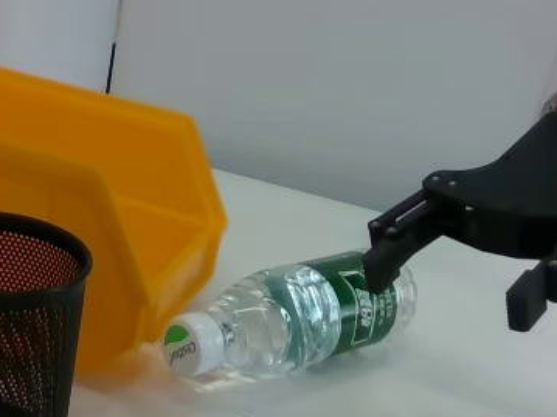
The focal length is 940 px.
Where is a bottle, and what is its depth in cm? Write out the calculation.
Position in the image: (292, 318)
Edge pixels: (278, 268), (302, 369)
Apparent size = √((302 - 278)² + (369 - 268)²) = 104 px
Actual size ≈ 5.8 cm
Depth = focal length × actual size / apparent size = 940 × 5.8 / 104 = 52.4 cm
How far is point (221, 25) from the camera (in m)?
0.894
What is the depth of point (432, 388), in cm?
56.0
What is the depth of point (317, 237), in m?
0.767
